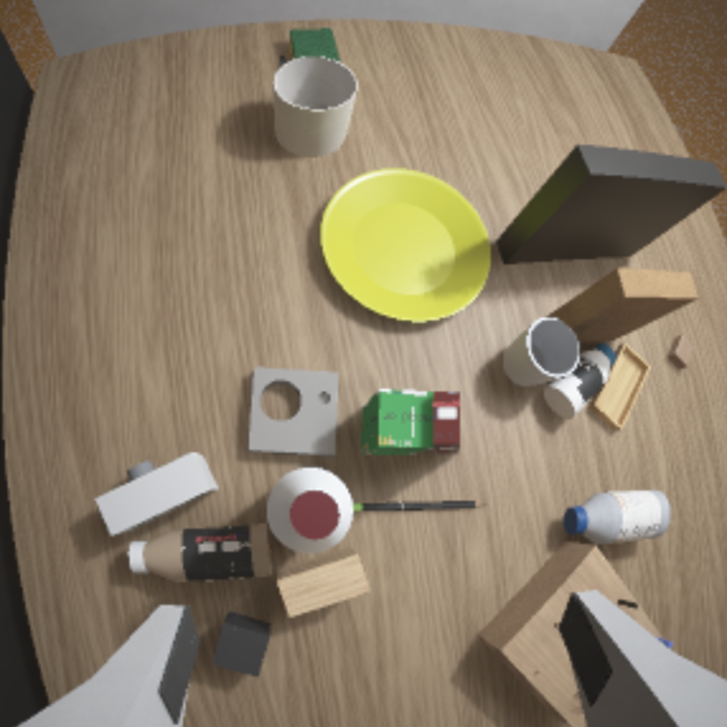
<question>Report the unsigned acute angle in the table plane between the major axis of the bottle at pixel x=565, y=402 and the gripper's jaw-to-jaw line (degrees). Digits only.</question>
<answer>38</answer>
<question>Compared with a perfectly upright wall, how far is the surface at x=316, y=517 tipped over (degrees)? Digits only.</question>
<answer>90</answer>
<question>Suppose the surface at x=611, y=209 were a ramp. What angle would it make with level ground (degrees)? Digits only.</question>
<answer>90</answer>
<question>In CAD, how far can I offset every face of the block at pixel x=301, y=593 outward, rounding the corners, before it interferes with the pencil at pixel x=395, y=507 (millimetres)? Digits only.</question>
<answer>35</answer>
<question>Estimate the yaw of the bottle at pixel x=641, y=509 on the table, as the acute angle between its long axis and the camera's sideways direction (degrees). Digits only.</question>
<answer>1</answer>
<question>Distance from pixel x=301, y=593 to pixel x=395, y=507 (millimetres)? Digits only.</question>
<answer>129</answer>
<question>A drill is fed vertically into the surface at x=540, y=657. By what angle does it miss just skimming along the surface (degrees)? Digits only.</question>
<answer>90</answer>
